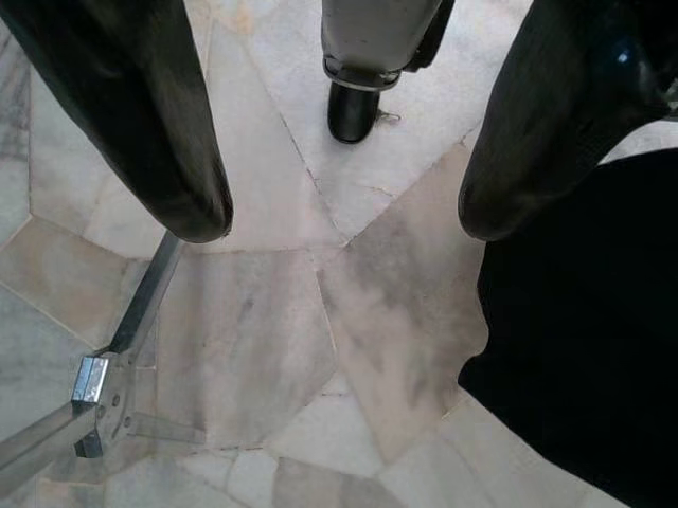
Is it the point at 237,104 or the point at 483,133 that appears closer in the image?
the point at 483,133

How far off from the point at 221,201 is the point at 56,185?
67.0cm

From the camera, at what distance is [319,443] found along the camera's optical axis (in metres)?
0.659

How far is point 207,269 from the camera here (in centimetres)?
63.8

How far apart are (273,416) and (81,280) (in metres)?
0.362

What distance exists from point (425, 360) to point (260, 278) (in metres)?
0.284

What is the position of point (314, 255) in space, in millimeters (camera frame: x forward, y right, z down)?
(638, -35, -7)

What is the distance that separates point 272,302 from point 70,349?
323 millimetres

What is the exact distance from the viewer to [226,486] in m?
0.665

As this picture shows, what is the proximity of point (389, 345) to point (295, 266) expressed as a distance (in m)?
0.190

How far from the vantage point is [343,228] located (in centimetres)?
63.5

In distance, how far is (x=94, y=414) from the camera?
308 millimetres

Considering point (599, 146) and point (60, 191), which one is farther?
point (60, 191)

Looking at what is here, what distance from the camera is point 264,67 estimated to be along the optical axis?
613mm

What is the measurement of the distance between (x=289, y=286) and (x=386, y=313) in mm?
153

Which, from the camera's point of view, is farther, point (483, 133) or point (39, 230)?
point (39, 230)

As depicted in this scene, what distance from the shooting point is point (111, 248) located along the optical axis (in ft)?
2.086

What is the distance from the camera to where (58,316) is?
643 mm

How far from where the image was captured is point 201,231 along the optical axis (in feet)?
0.303

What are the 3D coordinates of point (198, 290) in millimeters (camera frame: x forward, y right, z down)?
(641, -211, 46)

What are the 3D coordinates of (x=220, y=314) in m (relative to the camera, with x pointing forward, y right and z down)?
(0.644, -0.178, 0.084)
